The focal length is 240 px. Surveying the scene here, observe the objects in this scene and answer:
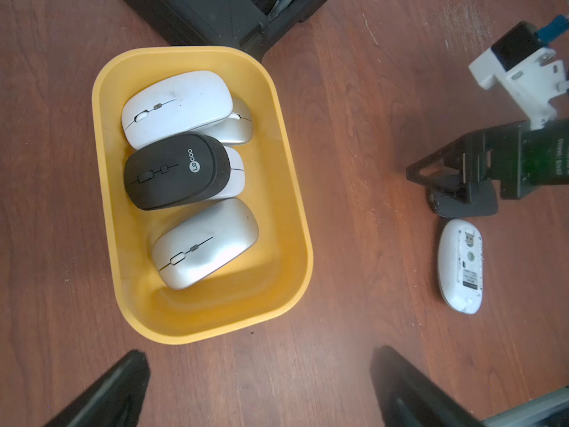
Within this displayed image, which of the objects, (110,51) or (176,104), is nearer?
(176,104)

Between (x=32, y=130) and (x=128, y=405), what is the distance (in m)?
0.301

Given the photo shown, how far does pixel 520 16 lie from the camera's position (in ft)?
1.644

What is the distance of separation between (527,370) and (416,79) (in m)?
0.415

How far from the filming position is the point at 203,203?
26.1 cm

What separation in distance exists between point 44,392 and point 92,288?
0.091 meters

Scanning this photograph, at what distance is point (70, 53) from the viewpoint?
0.256m

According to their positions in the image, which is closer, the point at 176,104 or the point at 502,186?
the point at 176,104

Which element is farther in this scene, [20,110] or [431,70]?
[431,70]

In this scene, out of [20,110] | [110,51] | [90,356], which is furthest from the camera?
[110,51]

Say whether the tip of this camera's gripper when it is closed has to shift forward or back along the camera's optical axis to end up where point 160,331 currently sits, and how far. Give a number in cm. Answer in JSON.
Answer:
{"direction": "forward", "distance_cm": 8.7}

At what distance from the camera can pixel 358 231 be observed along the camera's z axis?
1.040ft

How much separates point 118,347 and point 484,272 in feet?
1.527

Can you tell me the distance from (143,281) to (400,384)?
218mm

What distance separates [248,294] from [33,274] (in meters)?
0.210

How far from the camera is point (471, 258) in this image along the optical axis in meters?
0.327

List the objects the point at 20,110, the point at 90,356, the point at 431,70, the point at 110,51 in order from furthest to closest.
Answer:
the point at 431,70, the point at 110,51, the point at 20,110, the point at 90,356

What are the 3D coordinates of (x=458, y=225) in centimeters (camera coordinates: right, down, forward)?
(22.7, 1.6, 33.7)

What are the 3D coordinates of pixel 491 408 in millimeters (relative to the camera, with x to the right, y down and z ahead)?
(260, 232, 322)

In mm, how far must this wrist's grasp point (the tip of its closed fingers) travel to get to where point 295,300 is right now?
115

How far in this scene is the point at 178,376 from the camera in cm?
22.8

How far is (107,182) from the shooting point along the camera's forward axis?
0.179 m

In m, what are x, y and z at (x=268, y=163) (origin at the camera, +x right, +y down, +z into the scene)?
(-0.021, -0.054, 0.282)

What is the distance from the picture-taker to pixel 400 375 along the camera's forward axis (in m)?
0.078

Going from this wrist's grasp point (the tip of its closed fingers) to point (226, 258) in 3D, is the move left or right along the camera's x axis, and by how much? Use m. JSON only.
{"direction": "left", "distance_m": 0.051}

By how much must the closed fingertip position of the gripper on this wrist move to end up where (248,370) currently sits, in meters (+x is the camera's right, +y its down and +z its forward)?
(-0.031, 0.104, 0.155)

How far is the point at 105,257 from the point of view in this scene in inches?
8.99
